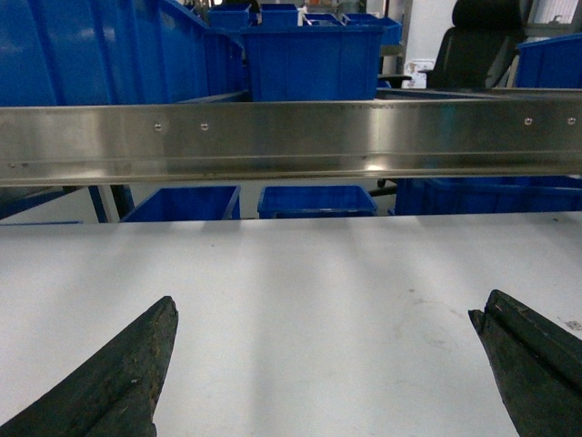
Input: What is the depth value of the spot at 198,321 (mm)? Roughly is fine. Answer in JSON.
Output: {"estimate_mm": 383}
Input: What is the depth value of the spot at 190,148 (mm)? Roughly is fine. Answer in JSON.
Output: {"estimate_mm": 465}
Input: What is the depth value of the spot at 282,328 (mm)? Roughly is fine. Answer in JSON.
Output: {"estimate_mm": 373}
